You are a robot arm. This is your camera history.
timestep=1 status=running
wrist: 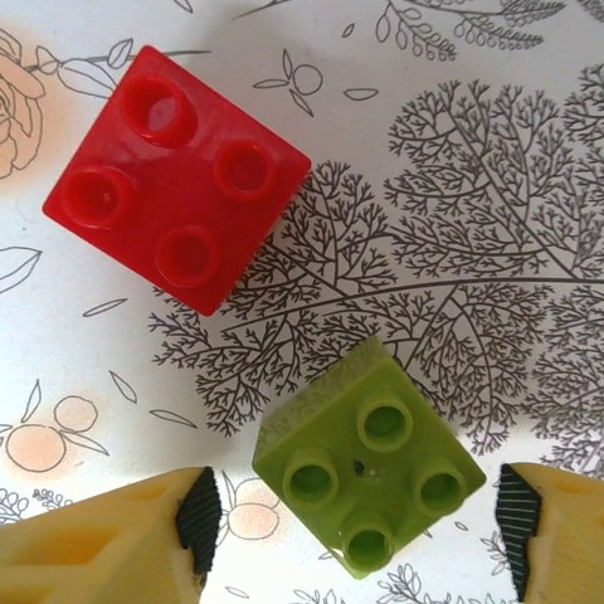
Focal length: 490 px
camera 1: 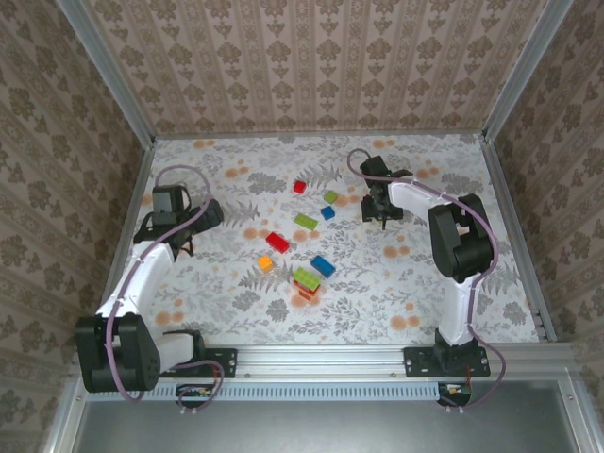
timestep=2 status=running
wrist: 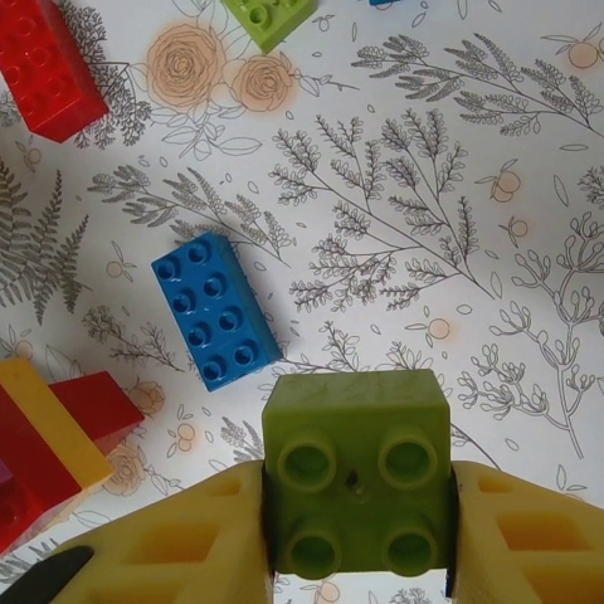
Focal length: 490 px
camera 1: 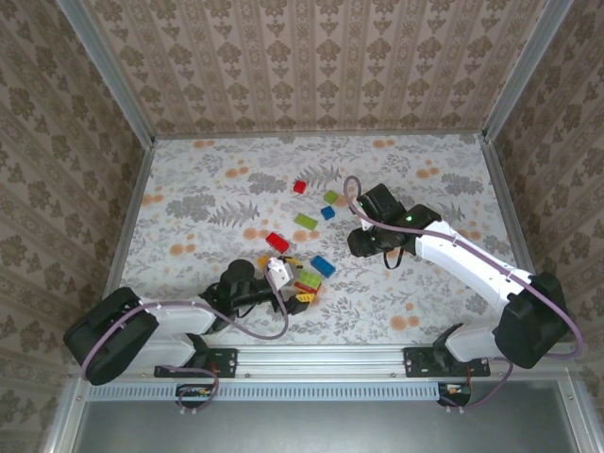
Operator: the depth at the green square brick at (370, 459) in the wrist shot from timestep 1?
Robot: roughly 9.0 centimetres
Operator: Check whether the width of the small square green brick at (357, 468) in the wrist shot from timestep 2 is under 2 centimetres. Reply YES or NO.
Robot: NO
